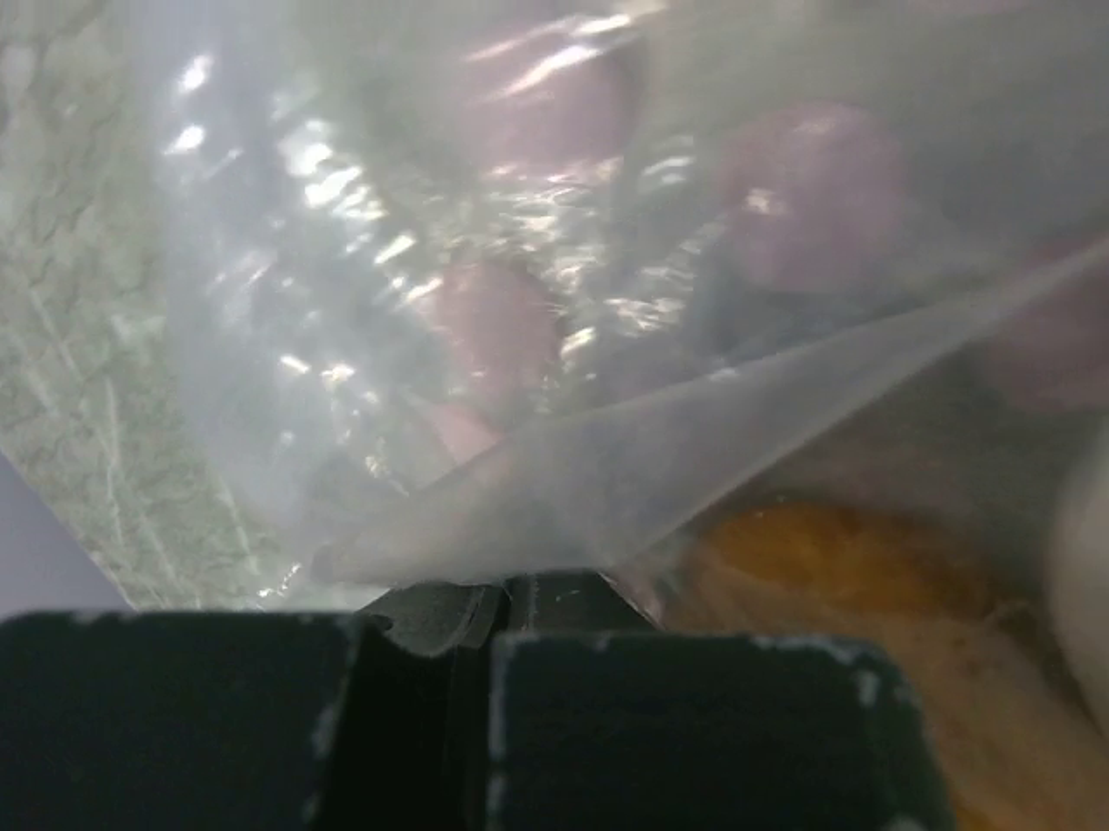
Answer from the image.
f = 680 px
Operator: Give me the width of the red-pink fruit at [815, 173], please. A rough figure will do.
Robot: 1 inch
